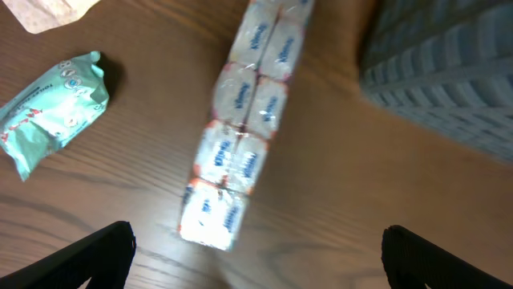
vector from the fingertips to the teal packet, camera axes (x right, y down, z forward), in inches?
[-7.0, -2.8, 5.4]
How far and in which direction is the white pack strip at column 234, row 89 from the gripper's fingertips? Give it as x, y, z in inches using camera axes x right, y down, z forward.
[-0.8, -3.3, 5.3]
